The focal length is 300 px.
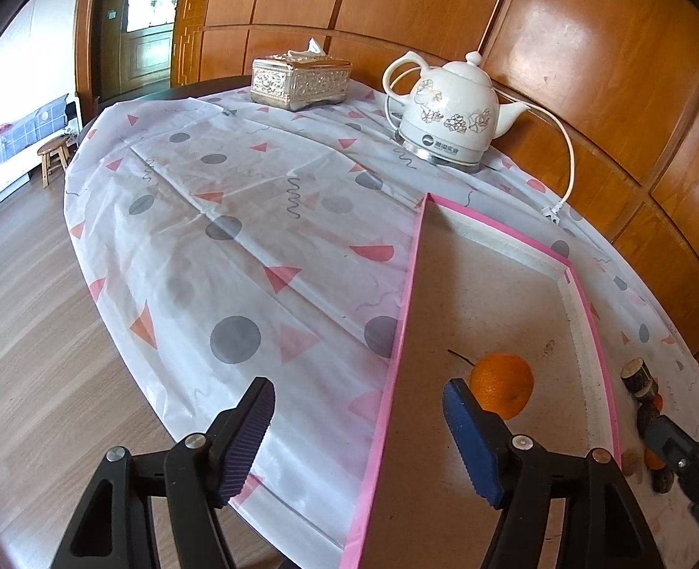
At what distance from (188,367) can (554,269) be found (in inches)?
13.89

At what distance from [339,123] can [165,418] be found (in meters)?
0.46

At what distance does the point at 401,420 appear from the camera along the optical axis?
0.15m

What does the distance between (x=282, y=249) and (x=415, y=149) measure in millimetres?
313

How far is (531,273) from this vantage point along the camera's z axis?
0.895 feet

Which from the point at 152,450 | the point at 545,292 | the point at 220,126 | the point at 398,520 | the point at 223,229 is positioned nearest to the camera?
the point at 398,520

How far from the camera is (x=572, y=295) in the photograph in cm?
24.6

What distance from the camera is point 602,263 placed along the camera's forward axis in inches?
14.36

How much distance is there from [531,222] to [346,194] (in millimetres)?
238

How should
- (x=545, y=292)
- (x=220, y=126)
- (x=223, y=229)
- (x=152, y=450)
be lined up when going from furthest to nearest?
1. (x=220, y=126)
2. (x=545, y=292)
3. (x=223, y=229)
4. (x=152, y=450)

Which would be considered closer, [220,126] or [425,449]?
[425,449]

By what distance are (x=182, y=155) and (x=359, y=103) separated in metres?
0.40

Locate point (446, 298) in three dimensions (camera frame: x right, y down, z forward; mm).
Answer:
(74, 10, 218)

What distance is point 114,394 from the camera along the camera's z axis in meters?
0.15

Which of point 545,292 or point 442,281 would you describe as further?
point 545,292

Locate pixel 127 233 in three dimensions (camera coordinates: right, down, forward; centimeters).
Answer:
(-19.4, -4.8, 20.3)

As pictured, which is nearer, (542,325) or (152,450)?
(152,450)

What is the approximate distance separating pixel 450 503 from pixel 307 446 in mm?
84

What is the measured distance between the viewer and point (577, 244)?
0.32 metres

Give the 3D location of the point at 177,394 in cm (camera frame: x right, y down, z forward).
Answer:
(-10.8, 6.6, 15.2)

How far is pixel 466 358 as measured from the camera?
0.18 m

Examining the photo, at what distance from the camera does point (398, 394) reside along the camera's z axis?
0.520ft

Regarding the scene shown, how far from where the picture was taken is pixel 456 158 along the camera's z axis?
40.4cm
